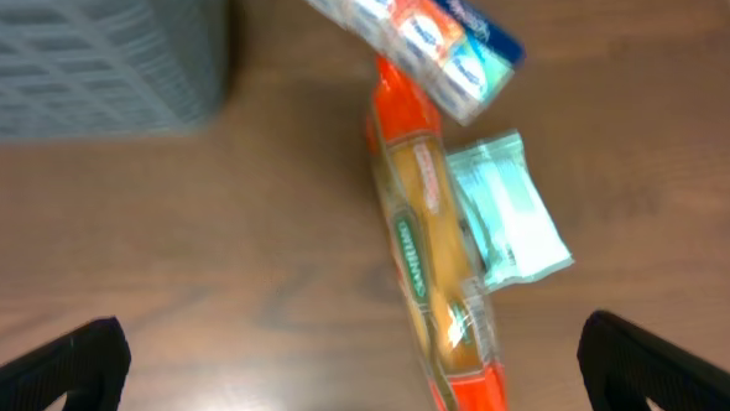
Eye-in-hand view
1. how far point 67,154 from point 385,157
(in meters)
approximately 0.278m
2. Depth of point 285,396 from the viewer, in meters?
approximately 0.326m
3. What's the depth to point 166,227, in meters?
approximately 0.343m
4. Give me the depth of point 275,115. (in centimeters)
approximately 37.4cm
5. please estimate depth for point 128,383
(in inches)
approximately 12.4in
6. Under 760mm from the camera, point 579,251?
yes
